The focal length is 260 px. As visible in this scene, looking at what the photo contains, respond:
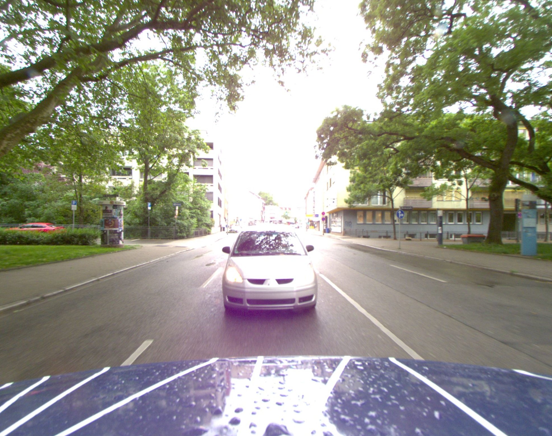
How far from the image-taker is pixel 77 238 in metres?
16.7

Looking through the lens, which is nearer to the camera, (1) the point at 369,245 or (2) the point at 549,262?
(2) the point at 549,262

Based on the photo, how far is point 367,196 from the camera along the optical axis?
29.5 metres

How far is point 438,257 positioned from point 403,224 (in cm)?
2521

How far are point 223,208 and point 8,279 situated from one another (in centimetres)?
5665

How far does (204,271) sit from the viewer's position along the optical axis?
30.1 feet

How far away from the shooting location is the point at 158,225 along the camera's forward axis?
2601cm

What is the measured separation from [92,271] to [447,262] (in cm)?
1451

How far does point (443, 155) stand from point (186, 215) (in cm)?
2257

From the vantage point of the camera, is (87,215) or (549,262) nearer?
(549,262)

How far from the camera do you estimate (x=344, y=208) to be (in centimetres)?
3515

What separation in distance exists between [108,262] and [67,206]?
21.7 m

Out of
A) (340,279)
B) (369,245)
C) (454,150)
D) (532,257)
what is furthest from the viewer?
(369,245)

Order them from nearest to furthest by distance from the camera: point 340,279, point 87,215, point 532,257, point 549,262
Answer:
point 340,279, point 549,262, point 532,257, point 87,215

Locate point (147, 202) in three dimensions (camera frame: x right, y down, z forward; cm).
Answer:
(-1299, -150, 2520)

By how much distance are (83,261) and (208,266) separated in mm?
5423

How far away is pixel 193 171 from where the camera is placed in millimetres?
45453

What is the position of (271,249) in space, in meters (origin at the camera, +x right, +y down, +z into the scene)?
(-0.15, 0.87, 6.92)

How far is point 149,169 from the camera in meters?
25.6

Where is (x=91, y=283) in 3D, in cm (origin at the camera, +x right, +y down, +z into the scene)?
(-533, 189, 699)

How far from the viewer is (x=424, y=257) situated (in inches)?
534

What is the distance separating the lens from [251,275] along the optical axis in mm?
4215
